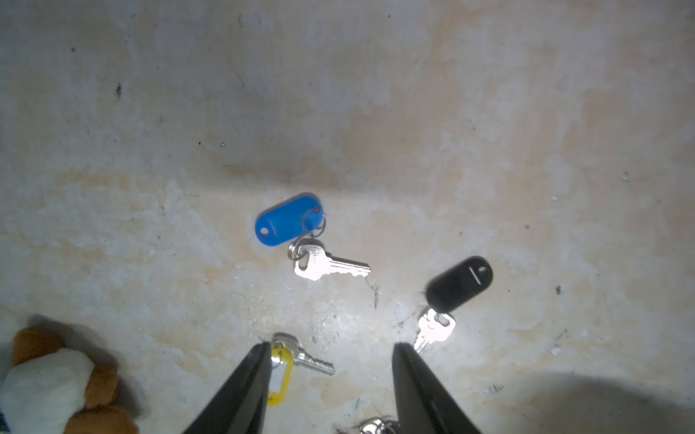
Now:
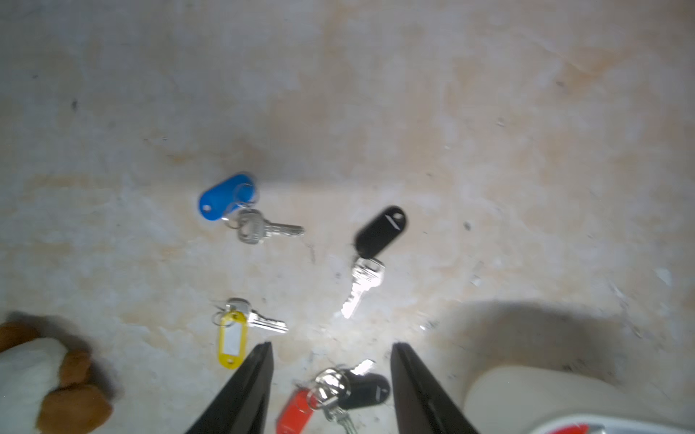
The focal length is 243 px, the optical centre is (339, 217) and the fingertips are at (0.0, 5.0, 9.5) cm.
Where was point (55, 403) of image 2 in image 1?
[80, 426]
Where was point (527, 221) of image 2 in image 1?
[629, 293]
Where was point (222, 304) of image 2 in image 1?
[268, 338]
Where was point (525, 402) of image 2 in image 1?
out of view
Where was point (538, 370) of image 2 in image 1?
out of view
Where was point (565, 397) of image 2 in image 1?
out of view
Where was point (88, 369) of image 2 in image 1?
[115, 388]
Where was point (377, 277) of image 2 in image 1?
[444, 332]
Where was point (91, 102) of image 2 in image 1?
[139, 90]
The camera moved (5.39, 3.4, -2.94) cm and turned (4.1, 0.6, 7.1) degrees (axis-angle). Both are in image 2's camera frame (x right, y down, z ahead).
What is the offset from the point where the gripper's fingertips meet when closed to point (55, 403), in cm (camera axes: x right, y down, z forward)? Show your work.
Same point in image 1: (80, 426)
Lens distortion: small
With the camera's turn undone = (80, 426) rotated by (-4.1, -0.6, -7.1) degrees = (86, 495)
Parallax in y = 495 - 403 = 92 px
Pixels from centre = 495 - 217 = 278 px
Depth = (focal length · move down - pixels from centre · move ahead) / parallax = (243 · 3.4 - 278 · (-2.94)) / 92 = (826.2 - (-817.32)) / 92 = 1643.52 / 92 = 17.9 cm
Right of the camera ≈ -21.0 cm
Down from the camera ≈ 13.0 cm
Offset = (right, down, depth) - fingertips = (-21.0, 13.0, 17.9) - (0.0, 5.0, 9.5) = (-21.0, 8.0, 8.4) cm
Between the fingers? no
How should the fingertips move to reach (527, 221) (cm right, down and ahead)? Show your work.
Same point in image 1: (629, 293)
Lens distortion: small
With the camera's turn undone = (629, 293) rotated by (-4.1, -0.6, -7.1) degrees = (637, 274)
Parallax in x = 637 - 527 = 110 px
Pixels from centre = 637 - 339 = 298 px
Depth = (focal length · move right - pixels from centre · move ahead) / parallax = (243 · 5.39 - 298 · (-2.94)) / 110 = (1309.77 - (-876.12)) / 110 = 2185.89 / 110 = 19.9 cm
Right of the camera = (x - centre x) · depth / focal length = (527 - 339) · 19.9 / 243 = 15.4 cm
Down from the camera = (y - centre y) · depth / focal length = (221 - 217) · 19.9 / 243 = 0.3 cm
Offset = (right, down, depth) - fingertips = (15.4, 0.3, 19.9) - (0.0, 5.0, 9.5) = (15.4, -4.7, 10.4) cm
Between the fingers? no
